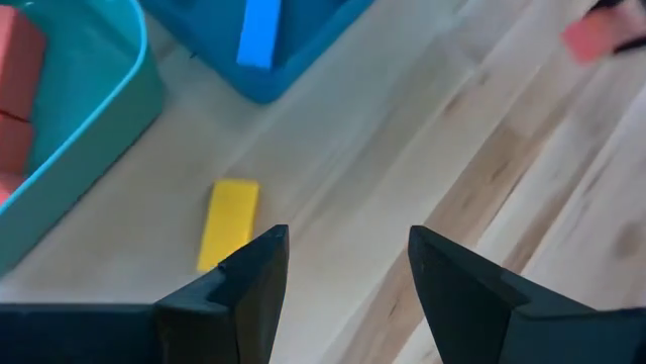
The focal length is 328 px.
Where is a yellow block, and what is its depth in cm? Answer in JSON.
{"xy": [230, 222], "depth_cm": 21.2}
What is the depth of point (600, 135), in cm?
28.2
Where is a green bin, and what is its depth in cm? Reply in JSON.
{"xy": [92, 133], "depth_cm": 15.3}
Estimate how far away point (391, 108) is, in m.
0.253
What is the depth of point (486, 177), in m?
0.257
